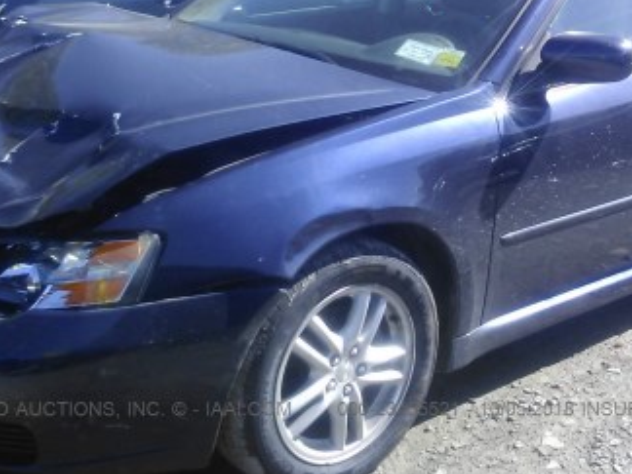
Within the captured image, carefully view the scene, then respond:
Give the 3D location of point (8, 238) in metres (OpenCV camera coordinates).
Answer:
(-0.74, 0.00, 2.62)

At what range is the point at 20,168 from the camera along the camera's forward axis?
2.80 m

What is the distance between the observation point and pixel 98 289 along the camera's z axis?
2576 mm

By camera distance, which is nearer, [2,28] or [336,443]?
[336,443]

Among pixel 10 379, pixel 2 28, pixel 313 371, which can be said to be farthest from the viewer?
pixel 2 28

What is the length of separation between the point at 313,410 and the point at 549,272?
1012 millimetres

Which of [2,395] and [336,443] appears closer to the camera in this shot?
[2,395]

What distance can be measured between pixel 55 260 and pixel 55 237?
0.06 metres

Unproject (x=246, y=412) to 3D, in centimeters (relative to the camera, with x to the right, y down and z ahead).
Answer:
(-18, 44, 279)

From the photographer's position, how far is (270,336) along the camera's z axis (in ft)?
9.04

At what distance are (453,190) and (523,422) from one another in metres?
0.93

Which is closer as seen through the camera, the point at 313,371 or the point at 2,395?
the point at 2,395

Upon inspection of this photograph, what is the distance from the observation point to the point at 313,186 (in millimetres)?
2812

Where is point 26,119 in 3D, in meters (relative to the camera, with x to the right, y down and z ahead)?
(-0.82, -0.33, 3.06)

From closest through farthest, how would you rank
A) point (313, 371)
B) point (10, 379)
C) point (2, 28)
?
point (10, 379) < point (313, 371) < point (2, 28)

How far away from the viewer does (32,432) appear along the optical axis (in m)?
2.58

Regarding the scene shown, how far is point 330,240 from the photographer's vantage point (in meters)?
2.84

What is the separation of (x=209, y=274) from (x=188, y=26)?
5.15 ft

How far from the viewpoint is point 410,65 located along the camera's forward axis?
345 cm

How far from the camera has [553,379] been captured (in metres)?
3.89

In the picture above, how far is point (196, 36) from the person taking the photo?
3.75 metres

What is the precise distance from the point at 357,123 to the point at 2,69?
1.24 metres

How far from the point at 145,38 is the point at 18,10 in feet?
7.06
